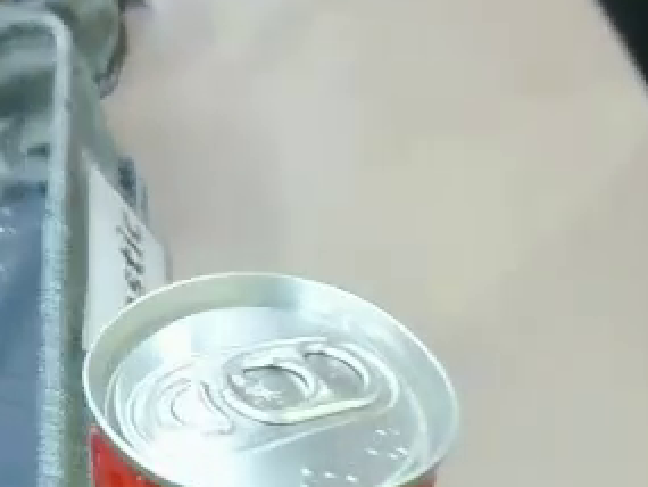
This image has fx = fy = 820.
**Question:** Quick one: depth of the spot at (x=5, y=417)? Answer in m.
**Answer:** 0.365

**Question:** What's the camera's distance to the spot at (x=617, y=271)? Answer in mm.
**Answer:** 418

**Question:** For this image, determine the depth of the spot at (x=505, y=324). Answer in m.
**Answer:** 0.398

